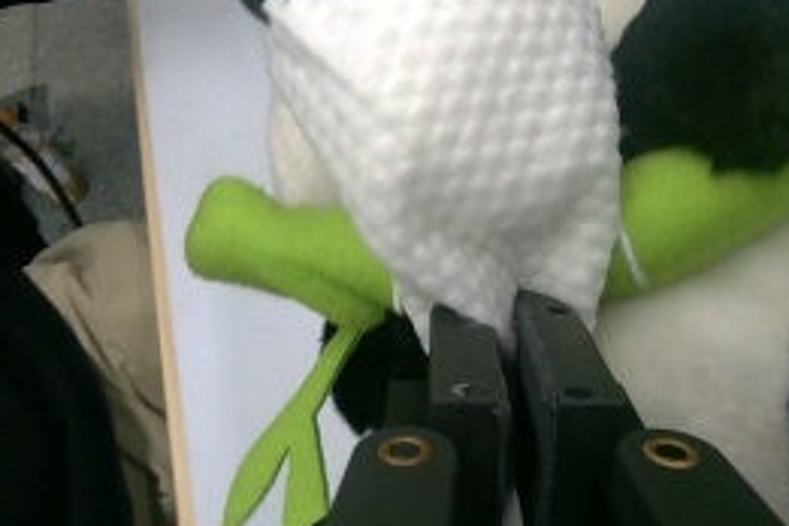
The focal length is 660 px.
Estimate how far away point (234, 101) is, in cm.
29.1
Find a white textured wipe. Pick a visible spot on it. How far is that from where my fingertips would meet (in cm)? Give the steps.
Where the fingertips would meet: at (484, 335), depth ≈ 11.2 cm
White textured wipe: at (457, 116), depth ≈ 9.1 cm
Forward = object depth - fingertip depth = 9.1 - 11.2 = -2.1 cm
Right of the fingertips ≈ -0.5 cm
Down from the fingertips ≈ -3.2 cm
Straight-line distance = sqrt(forward^2 + right^2 + down^2) = sqrt((-2.1)^2 + (-0.5)^2 + (-3.2)^2) = 3.9 cm
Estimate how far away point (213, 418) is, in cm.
21.8
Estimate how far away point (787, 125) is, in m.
0.13
